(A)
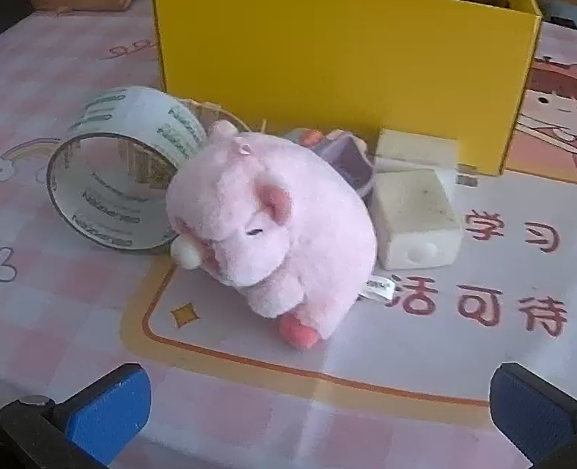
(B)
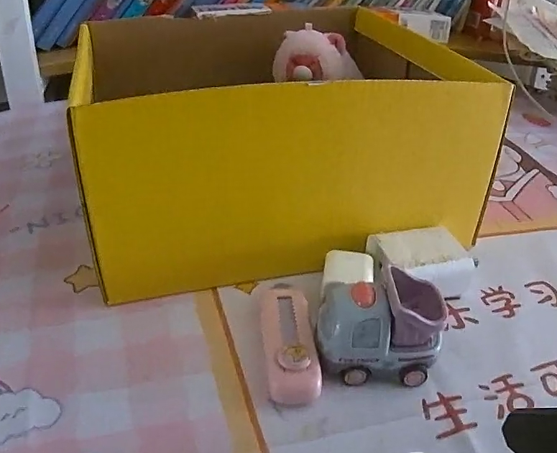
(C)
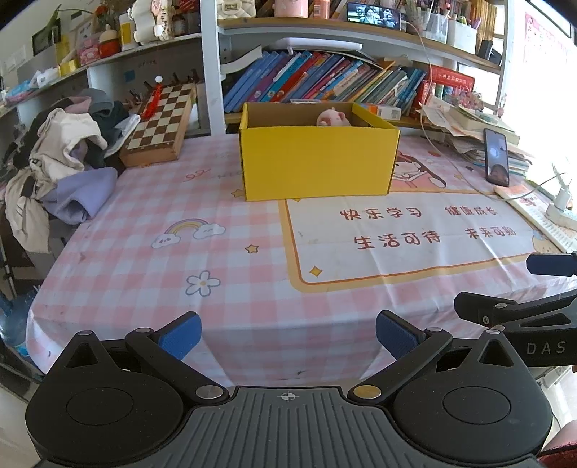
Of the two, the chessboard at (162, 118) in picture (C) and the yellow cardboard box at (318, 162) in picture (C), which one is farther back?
chessboard
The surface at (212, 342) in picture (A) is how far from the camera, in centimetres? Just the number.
25.8
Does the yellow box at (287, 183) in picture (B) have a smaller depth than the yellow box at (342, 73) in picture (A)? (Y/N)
Y
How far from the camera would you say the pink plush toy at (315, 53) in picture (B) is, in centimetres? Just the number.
39.3
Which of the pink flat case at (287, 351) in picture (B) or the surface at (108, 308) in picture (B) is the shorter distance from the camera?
pink flat case at (287, 351) in picture (B)
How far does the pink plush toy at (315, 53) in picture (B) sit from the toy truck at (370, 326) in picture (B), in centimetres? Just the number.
23.7
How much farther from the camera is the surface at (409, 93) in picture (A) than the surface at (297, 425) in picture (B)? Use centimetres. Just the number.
9.8
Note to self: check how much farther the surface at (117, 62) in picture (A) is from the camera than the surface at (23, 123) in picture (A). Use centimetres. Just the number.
7.0
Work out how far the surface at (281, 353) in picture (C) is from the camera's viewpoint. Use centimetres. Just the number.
27.2
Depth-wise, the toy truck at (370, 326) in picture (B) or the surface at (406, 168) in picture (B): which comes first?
toy truck at (370, 326) in picture (B)
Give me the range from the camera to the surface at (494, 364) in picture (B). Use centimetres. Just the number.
26.2
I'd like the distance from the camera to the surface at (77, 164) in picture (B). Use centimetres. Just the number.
23.8
